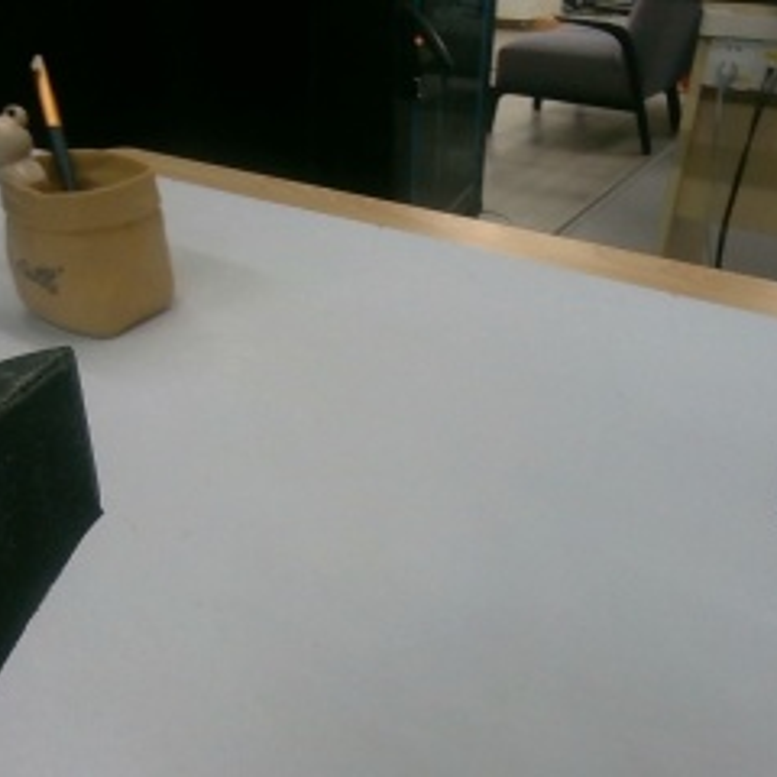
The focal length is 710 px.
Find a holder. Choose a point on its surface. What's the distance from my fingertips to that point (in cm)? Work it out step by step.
Where the fingertips would meet: pixel (446, 429), depth ≈ 11.2 cm
Holder: pixel (89, 244), depth ≈ 33.5 cm
Ahead = object depth - fingertip depth = 33.5 - 11.2 = 22.3 cm
Right of the fingertips ≈ -15.3 cm
Down from the fingertips ≈ -7.5 cm
Distance = sqrt(ahead^2 + right^2 + down^2) = sqrt(22.3^2 + (-15.3)^2 + (-7.5)^2) = 28.1 cm
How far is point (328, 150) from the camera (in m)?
1.535
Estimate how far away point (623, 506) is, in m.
0.259
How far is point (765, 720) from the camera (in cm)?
18.8
